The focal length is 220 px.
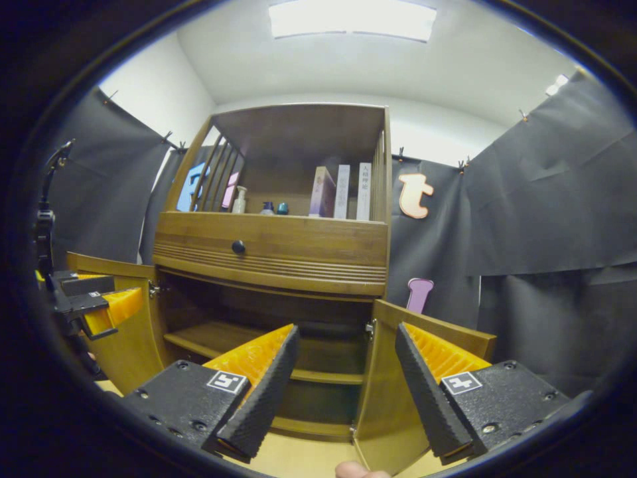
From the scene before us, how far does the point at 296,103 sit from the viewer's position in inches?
21.62

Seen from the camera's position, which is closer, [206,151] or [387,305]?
[387,305]

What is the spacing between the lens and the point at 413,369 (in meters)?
0.089

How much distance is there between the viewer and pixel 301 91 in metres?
1.849

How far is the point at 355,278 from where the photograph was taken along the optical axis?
35.6 cm

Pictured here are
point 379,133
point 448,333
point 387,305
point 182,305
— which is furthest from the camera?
point 379,133

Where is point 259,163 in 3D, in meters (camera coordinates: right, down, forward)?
(-0.272, -0.375, 0.868)

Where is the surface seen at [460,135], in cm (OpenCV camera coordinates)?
(141.9, -125.4, 160.2)

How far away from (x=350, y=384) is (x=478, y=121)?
119.79 inches

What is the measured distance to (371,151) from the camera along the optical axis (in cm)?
72.4

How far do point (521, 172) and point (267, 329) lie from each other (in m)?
1.192

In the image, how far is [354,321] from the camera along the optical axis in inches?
25.96

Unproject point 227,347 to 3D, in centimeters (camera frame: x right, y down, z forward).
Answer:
(-25.8, 32.6, 47.1)

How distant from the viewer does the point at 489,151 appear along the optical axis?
75.7cm

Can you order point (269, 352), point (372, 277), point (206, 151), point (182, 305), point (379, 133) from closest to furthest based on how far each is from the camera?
point (269, 352) < point (372, 277) < point (182, 305) < point (379, 133) < point (206, 151)

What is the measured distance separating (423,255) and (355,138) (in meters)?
0.664

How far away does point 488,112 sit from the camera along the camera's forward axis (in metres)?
1.488

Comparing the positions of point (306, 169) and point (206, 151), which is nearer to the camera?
point (306, 169)

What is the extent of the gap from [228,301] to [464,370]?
785 millimetres

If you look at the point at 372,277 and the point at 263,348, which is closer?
the point at 263,348

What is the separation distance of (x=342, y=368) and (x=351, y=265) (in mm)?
308

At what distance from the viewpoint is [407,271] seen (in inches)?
35.45

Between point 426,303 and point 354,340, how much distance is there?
18.37 inches
